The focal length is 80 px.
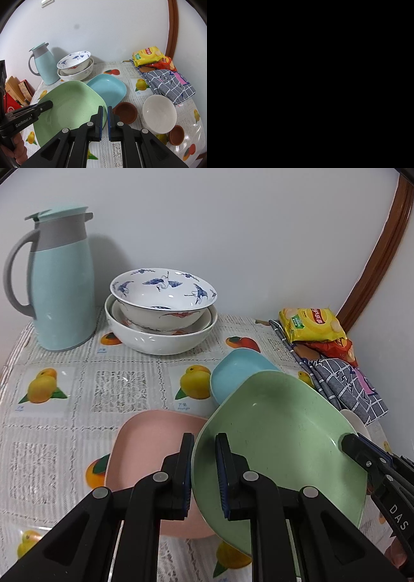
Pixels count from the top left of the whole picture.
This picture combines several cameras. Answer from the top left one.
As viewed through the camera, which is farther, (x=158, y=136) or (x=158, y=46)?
(x=158, y=46)

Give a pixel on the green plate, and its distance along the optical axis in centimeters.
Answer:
[72, 107], 15.7 centimeters

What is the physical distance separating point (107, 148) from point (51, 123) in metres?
0.159

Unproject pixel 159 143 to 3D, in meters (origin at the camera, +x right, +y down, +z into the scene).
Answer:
(0.046, 0.047, 0.043)

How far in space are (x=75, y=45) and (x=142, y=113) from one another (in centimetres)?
46.5

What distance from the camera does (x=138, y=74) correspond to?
0.378 m

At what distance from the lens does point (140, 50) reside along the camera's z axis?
0.385 metres

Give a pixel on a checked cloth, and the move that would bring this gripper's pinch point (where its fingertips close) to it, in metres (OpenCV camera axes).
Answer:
[168,84], offset (0.277, -0.054, 0.141)

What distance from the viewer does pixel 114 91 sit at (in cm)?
29.6

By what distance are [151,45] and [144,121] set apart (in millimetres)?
514

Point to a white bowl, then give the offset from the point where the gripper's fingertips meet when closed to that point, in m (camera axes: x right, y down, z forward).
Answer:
(159, 113), offset (0.187, 0.052, 0.087)

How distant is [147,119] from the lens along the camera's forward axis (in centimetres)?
21.4

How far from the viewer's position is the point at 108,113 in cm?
10.0

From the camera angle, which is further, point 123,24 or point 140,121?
point 123,24

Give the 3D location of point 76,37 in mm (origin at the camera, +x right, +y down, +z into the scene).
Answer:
(-159, -287, 362)

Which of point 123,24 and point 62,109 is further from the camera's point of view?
point 123,24

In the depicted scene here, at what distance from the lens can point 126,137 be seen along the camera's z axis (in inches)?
2.20

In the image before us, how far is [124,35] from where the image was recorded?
38.1 centimetres

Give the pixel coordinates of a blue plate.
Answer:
(107, 89)

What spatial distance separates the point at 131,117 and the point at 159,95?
113 millimetres

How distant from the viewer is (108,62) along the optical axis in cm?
48.0
